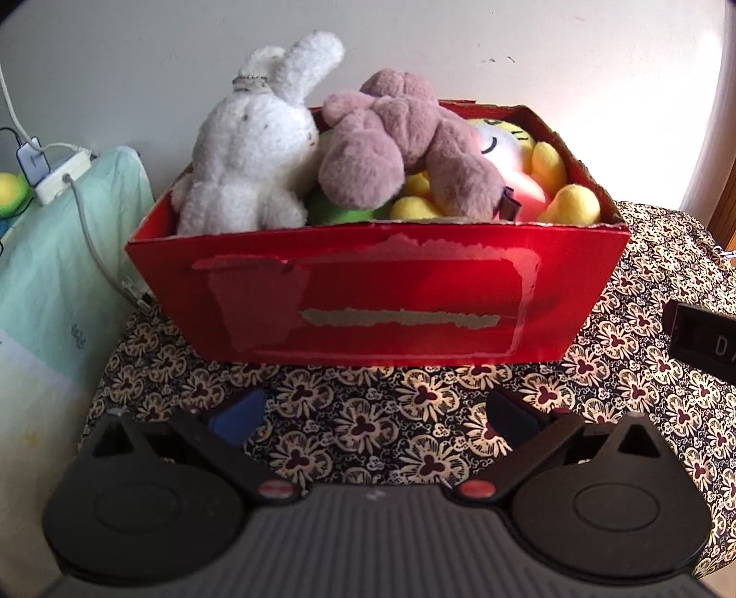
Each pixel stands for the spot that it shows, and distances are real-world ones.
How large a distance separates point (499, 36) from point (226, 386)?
450 mm

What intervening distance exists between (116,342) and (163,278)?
0.875 ft

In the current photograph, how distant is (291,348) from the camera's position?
0.792 feet

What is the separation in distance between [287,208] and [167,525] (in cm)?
17.1

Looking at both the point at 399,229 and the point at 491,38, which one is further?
the point at 491,38

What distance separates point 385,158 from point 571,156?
0.471 ft

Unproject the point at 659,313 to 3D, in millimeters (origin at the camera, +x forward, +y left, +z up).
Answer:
(254, -281, -6)

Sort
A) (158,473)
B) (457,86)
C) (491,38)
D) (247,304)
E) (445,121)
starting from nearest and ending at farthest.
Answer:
1. (158,473)
2. (445,121)
3. (247,304)
4. (491,38)
5. (457,86)

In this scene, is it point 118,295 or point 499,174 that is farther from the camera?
point 118,295

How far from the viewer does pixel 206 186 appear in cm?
18.3

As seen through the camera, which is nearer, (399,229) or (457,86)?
(399,229)

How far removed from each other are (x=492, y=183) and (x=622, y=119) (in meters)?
0.35

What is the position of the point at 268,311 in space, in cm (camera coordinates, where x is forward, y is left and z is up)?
(20.9, 6.9, -0.2)

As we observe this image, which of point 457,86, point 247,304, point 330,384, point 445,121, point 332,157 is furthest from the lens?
point 457,86

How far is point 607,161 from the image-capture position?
36.0 cm

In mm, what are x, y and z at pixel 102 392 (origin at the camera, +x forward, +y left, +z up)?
(250, 275, -85)

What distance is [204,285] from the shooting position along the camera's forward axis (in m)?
0.19

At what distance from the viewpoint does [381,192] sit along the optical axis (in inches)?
6.17

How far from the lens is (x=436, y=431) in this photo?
0.22 meters

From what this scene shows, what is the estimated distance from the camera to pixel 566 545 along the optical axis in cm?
4.0

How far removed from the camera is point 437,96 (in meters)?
0.34

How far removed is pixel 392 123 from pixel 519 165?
3.84 inches

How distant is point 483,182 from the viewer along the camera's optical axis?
15.9cm
